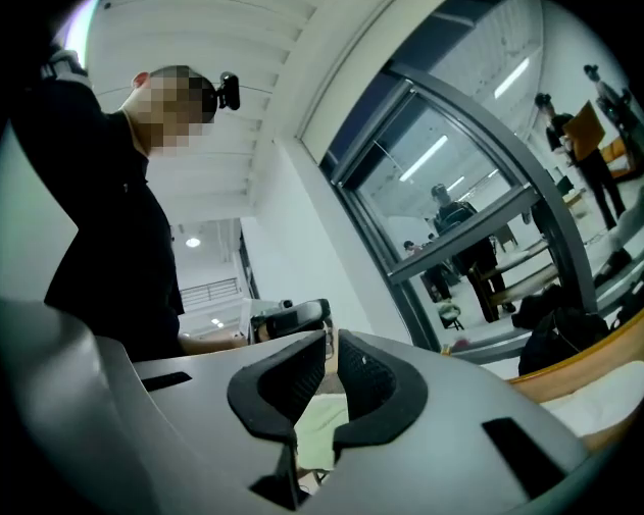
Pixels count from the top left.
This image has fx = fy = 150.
1. Which is closest to the camera between the spot at pixel (400, 306) and the spot at pixel (202, 141)?
a) the spot at pixel (400, 306)
b) the spot at pixel (202, 141)
a
2. Work out how far the spot at pixel (269, 195) is from the camera's viewpoint.
a) 1493 mm
b) 2462 mm
a
3. Can you tell me which is farther away, the spot at pixel (284, 122) or the spot at pixel (400, 264)?
a) the spot at pixel (400, 264)
b) the spot at pixel (284, 122)
b
4. depth from camera for the spot at pixel (291, 114)
a) 1889 mm
b) 1053 mm
b
5. How far is the spot at pixel (309, 284) from me, looking through this camera?
a) 4014 mm
b) 588 mm
c) 2116 mm
d) 1115 mm
d
